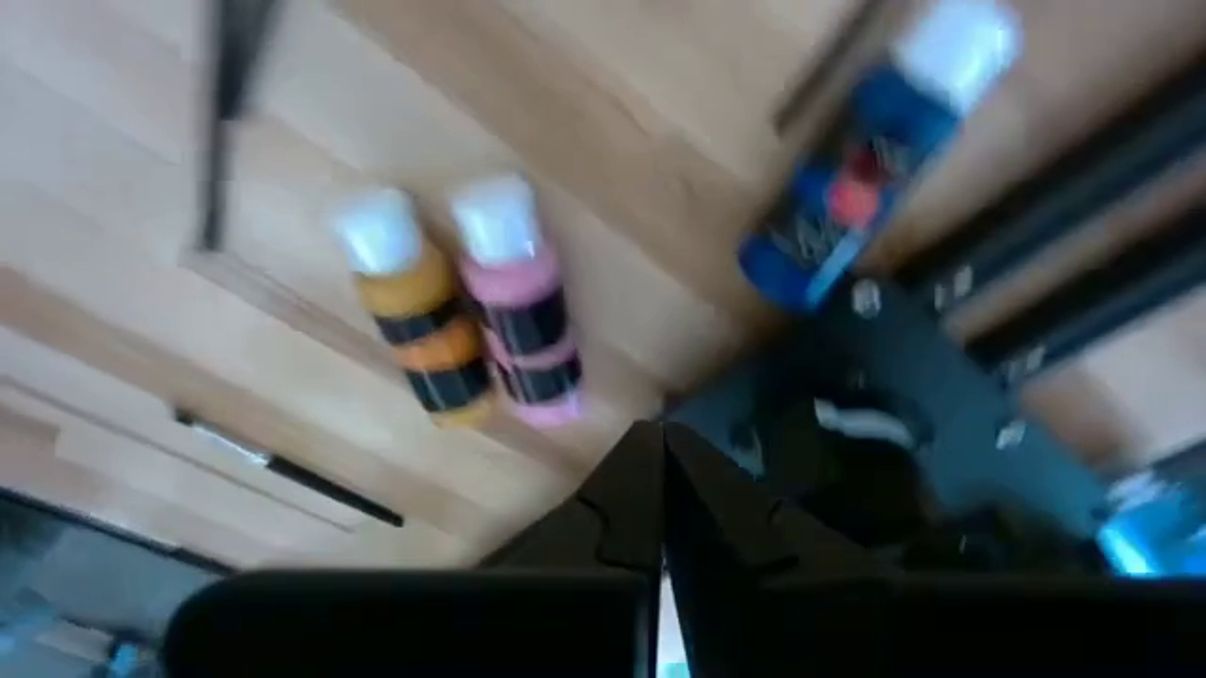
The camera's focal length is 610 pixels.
Q: Could a parallel gripper set to 0.07 meters close around the small brown bottle?
Options: Yes | No
A: Yes
Q: Looking at this photo, what's the depth of the small brown bottle?
Options: 0.08 meters | 0.21 meters | 0.13 meters
A: 0.21 meters
Q: The blue paint tube and the white cap located at (x=496, y=200): which is further from the camera?
Options: the blue paint tube | the white cap
A: the white cap
Q: What's the biggest dimension of the small brown bottle?
Options: 0.38 meters | 0.10 meters | 0.20 meters | 0.74 meters
A: 0.10 meters
